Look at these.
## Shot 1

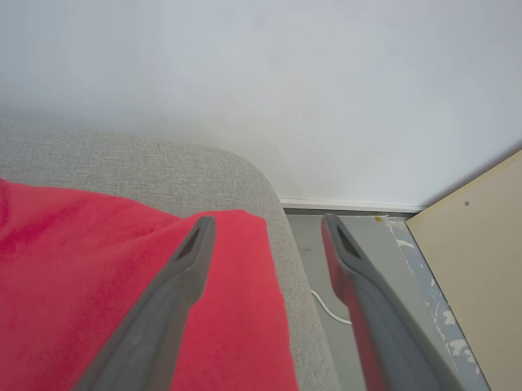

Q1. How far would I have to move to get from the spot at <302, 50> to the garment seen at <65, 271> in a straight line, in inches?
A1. About 13.5 inches apart.

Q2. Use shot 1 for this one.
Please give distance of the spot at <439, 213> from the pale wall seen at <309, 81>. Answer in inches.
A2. ~26.0 inches

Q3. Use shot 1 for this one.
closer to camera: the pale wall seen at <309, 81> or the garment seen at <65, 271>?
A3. the garment

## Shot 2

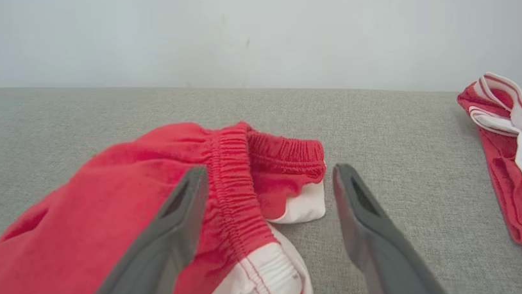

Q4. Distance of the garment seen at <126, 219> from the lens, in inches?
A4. Approximately 5.0 inches.

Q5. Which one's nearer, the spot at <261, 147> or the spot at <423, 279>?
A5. Looks like the spot at <423, 279>.

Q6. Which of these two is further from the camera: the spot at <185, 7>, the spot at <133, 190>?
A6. I think the spot at <185, 7>.

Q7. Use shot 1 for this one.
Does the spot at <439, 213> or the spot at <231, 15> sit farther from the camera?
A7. The spot at <439, 213>.

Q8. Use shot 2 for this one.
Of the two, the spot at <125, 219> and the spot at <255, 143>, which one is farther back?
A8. The spot at <255, 143>, I'd say.

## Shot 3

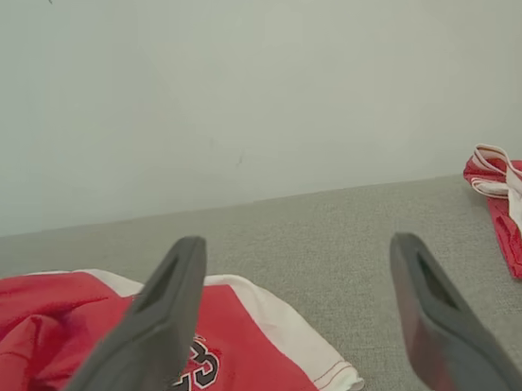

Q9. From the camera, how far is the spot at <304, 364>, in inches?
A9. Around 9.3 inches.

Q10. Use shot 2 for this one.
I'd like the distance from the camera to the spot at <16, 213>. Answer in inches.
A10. The depth is 9.5 inches.

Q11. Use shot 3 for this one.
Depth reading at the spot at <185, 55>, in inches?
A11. I'd say 24.2 inches.

